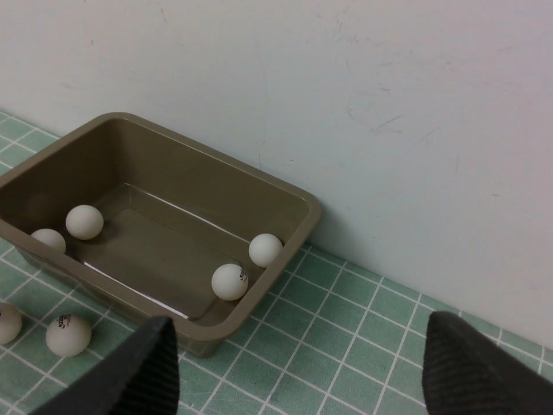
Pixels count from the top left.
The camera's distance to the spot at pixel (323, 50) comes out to 49.6 centimeters.
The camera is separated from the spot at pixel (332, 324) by 56.9 centimeters.
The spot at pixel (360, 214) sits 59.3 centimeters from the camera.
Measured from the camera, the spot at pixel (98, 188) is 66.4 centimeters away.
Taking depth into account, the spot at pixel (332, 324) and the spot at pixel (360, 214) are 12.8 centimeters apart.
